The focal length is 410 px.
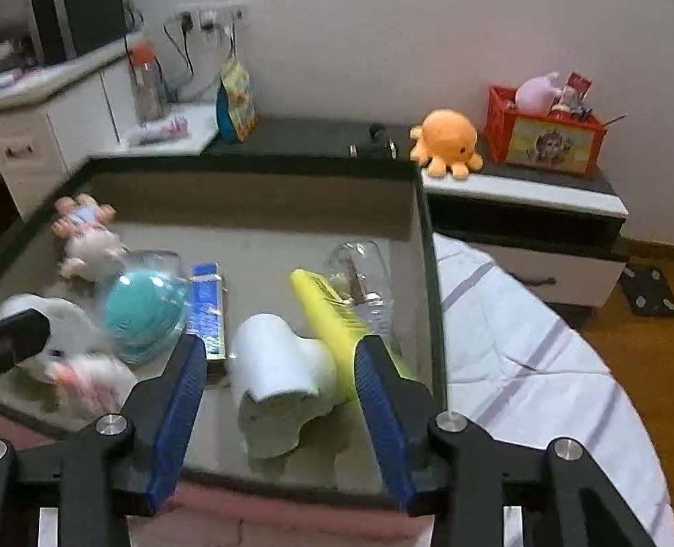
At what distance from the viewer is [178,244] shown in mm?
300

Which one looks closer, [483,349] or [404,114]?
[483,349]

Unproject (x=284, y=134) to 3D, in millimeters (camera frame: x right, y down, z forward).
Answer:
(-149, -411, 1169)

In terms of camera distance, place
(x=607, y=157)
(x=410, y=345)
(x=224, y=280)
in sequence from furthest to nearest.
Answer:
(x=607, y=157), (x=224, y=280), (x=410, y=345)

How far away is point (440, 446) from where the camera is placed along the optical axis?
77mm

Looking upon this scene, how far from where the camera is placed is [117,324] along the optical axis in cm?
21.1

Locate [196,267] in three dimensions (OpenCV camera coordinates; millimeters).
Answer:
(-91, -4, 258)

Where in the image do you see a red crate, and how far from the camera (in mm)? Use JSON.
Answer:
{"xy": [544, 136], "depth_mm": 972}

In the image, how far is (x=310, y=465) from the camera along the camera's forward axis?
183mm

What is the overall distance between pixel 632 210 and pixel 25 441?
5.752 feet

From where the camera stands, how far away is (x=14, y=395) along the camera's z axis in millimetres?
190

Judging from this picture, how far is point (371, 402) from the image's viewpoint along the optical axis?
10.3cm

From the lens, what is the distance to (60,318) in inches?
7.26

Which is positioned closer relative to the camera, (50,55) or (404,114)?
(50,55)

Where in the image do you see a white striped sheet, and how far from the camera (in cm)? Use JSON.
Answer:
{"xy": [521, 354], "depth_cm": 22.9}

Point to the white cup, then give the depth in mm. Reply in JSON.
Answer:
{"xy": [279, 360], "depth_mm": 166}

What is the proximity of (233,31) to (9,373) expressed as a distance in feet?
3.945

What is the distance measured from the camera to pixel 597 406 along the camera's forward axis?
19.8cm

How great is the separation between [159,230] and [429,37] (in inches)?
41.79

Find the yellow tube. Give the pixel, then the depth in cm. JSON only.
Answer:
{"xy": [326, 314], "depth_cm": 20.3}

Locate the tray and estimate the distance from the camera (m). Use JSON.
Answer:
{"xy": [286, 488], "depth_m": 0.126}

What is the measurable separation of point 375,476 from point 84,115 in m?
1.138
